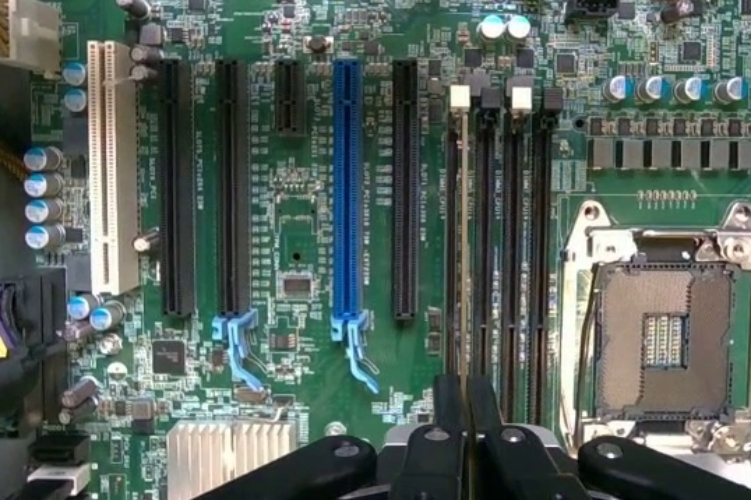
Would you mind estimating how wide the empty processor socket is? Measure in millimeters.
48 millimeters
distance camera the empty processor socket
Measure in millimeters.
203 millimeters
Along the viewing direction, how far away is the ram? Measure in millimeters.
201 millimeters
